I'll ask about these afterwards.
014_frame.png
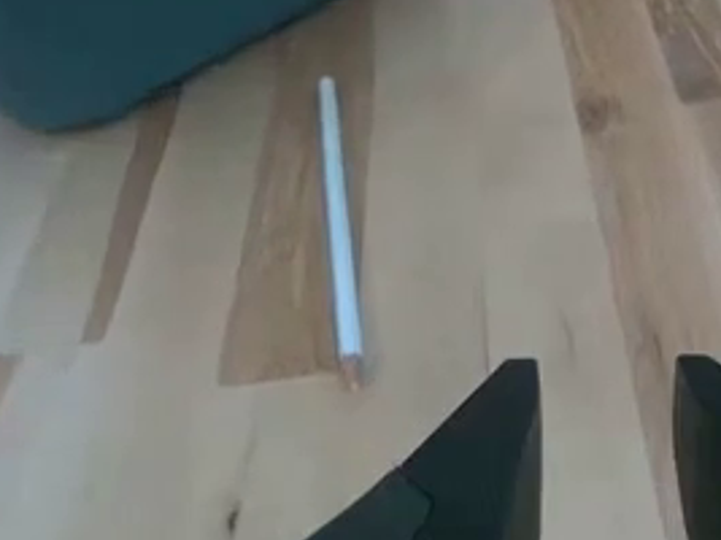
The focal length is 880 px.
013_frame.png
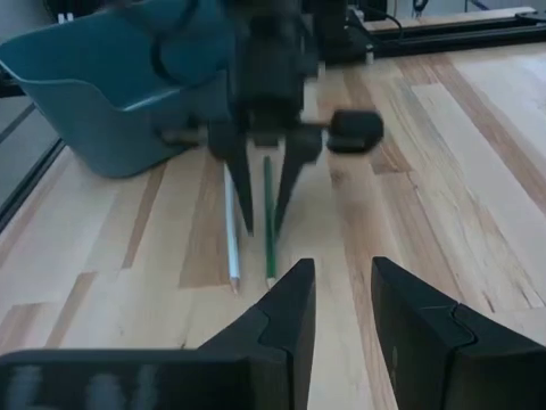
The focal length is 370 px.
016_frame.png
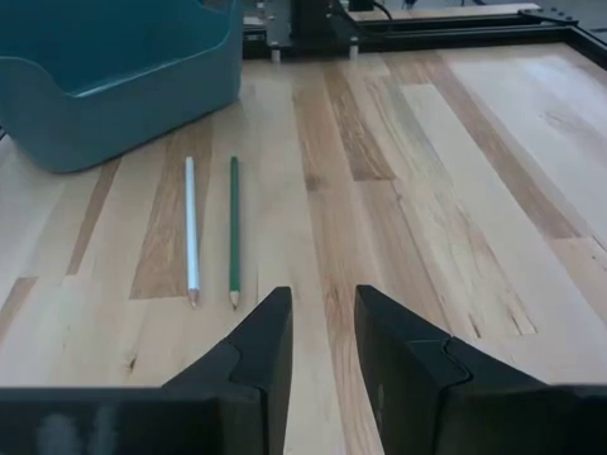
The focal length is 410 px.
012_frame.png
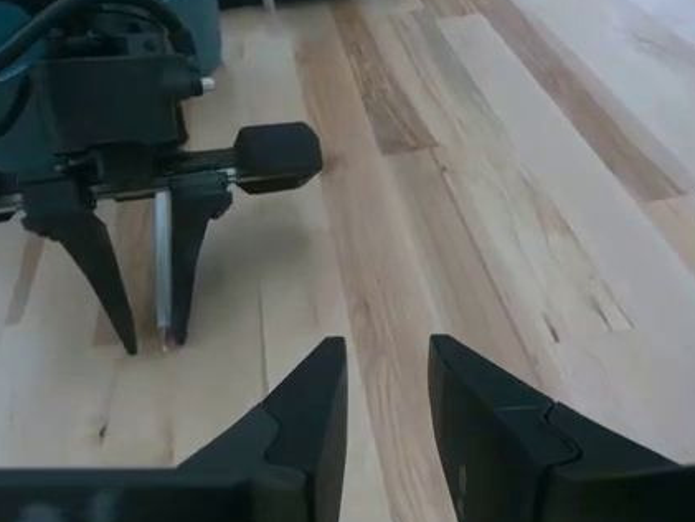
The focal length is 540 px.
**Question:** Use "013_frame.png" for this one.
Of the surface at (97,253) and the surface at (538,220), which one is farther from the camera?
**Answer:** The surface at (97,253) is the farther one.

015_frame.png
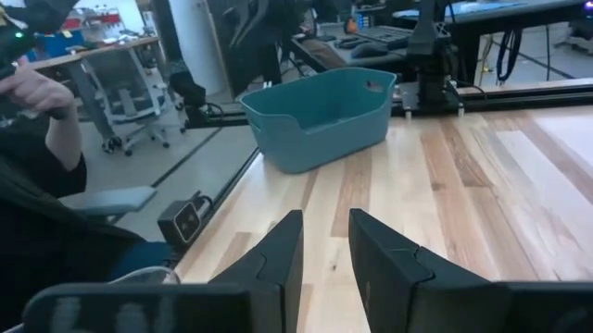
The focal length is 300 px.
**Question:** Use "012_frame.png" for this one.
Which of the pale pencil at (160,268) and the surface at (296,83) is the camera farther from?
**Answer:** The surface at (296,83) is deeper.

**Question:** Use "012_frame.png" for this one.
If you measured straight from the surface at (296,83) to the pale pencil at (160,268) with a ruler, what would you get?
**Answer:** I get 23.0 centimetres.

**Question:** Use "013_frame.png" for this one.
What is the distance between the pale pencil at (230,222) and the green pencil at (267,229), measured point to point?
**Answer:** The distance is about 3.6 centimetres.

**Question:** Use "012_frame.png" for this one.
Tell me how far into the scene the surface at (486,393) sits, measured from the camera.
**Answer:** Somewhere near 7.8 centimetres.

